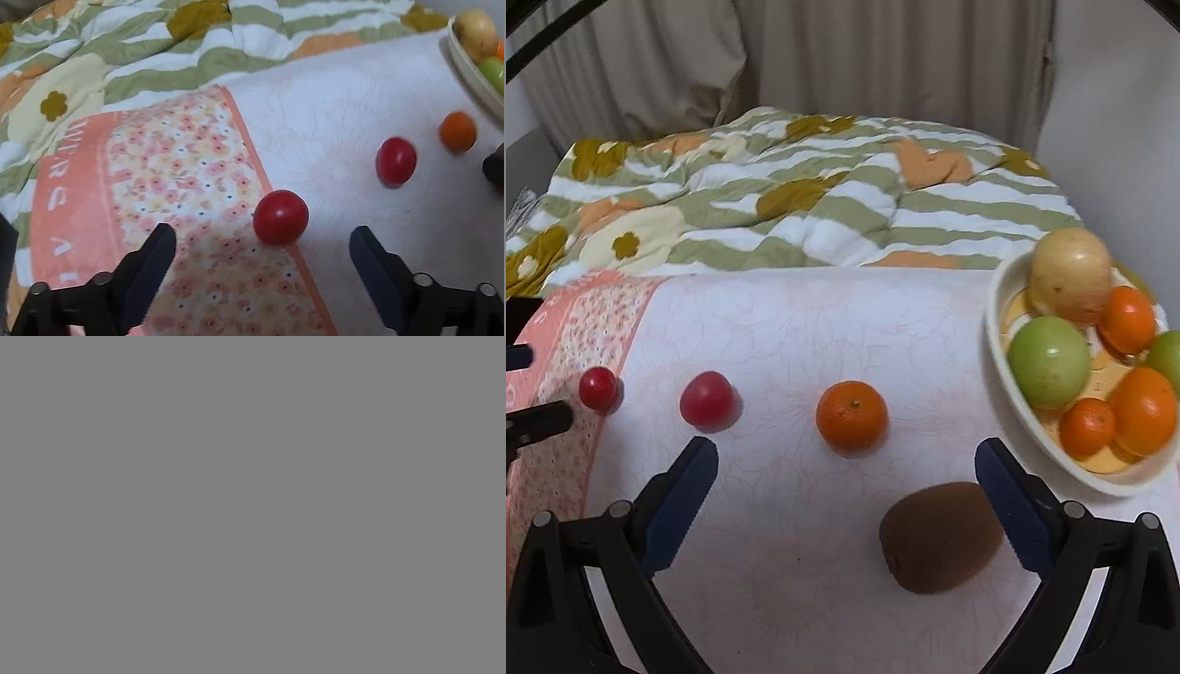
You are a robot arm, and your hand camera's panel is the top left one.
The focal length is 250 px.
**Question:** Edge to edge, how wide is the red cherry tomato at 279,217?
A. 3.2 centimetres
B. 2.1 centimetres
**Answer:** A. 3.2 centimetres

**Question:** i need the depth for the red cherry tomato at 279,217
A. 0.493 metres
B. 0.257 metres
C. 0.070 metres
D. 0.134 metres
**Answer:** D. 0.134 metres

